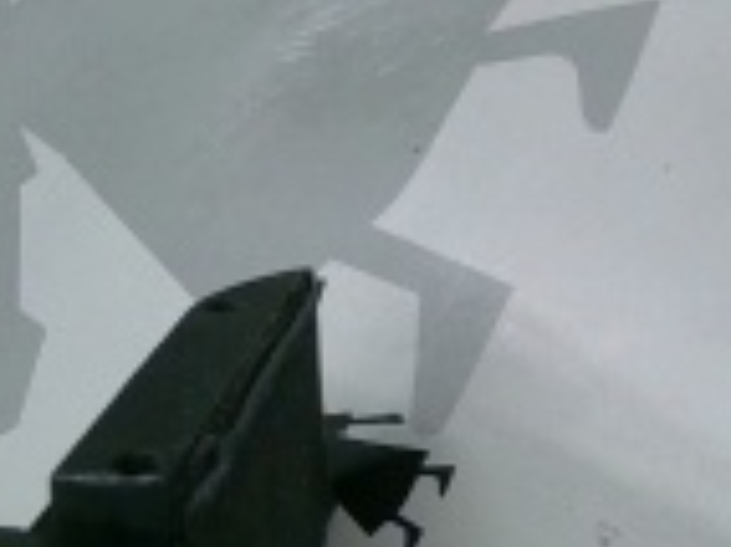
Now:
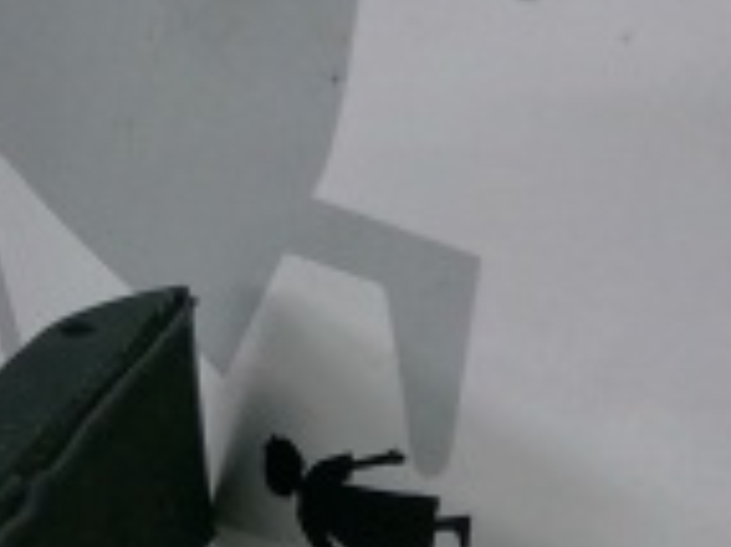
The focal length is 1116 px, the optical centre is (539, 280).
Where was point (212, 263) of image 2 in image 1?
moved
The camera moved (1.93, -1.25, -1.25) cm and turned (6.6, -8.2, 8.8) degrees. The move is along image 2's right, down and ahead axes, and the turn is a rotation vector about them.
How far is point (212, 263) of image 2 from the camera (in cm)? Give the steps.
Match in image 1: it moved, so can't triangulate
Depth by eye ≈ 10.6 cm
